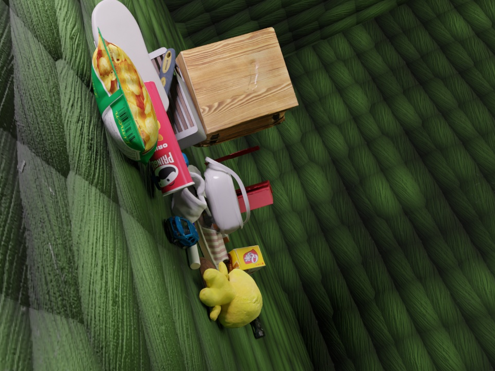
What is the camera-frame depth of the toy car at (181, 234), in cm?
98.6
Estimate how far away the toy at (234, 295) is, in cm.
105.1
